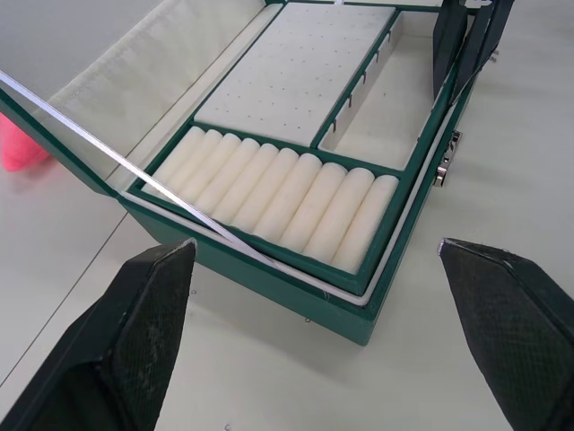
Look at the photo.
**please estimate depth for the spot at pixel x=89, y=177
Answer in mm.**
213

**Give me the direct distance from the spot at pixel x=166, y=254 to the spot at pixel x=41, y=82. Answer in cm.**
18.0

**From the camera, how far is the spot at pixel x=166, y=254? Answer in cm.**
7.7

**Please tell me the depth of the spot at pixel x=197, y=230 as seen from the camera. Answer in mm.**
195

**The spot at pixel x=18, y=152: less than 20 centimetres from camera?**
No.

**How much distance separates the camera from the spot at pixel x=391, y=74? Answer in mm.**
254

